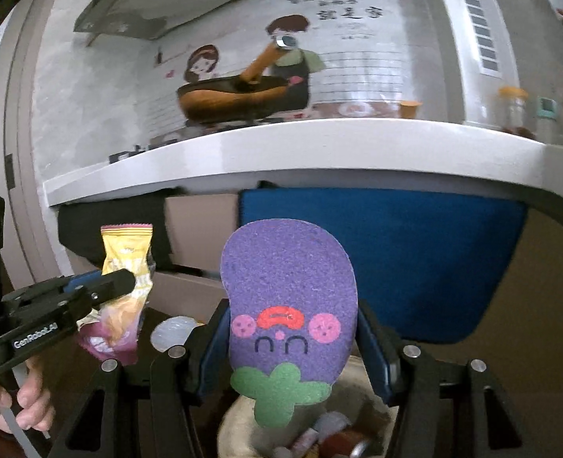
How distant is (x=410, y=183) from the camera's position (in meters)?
0.24

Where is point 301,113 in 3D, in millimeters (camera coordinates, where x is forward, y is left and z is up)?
(782, -64, 402)

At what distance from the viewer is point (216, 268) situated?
0.39 metres

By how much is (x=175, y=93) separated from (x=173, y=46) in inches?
10.43

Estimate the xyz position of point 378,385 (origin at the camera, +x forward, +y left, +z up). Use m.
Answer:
(0.068, -0.034, -0.055)

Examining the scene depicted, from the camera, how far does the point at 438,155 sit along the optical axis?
0.20m

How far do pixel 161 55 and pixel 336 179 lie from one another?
3.968 feet

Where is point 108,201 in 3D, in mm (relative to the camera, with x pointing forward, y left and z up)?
(441, 384, 65)

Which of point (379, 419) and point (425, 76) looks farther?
point (425, 76)

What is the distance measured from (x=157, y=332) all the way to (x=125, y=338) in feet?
1.14

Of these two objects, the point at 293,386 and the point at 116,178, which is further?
the point at 116,178

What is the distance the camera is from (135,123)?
3.370 ft

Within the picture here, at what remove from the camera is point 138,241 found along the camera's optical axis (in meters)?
0.17

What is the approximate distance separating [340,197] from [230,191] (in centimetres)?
15.7

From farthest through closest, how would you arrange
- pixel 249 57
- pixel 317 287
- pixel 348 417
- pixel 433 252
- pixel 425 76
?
pixel 249 57, pixel 425 76, pixel 348 417, pixel 433 252, pixel 317 287

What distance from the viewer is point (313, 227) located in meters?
0.13

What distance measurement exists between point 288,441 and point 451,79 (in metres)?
0.92

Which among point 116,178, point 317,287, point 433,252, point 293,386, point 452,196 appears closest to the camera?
point 293,386

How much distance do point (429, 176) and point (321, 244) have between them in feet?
0.63

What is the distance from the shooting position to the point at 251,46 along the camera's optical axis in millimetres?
744

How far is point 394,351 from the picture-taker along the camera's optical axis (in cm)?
7.2

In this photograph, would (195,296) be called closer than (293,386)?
No

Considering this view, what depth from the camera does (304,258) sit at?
4.71 inches
